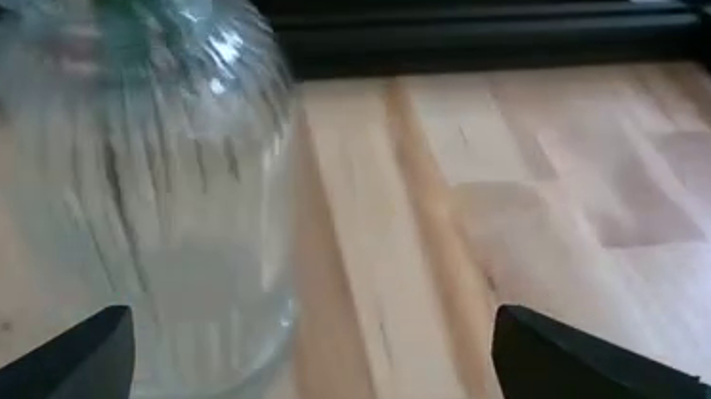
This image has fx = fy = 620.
Point [79, 113] is at a depth of 11 cm.
Point [452, 172] lies at a distance from point [85, 46] of about 16 cm.
Along the camera's viewing axis, point [480, 214] is 22 cm out.
The estimated depth of point [452, 172] from the camera is 24 cm.
The depth of point [314, 58] is 27 cm.
The extra depth of point [547, 50] over point [85, 46] is 18 cm.
Measured from the camera, point [316, 6] is 30 cm away.
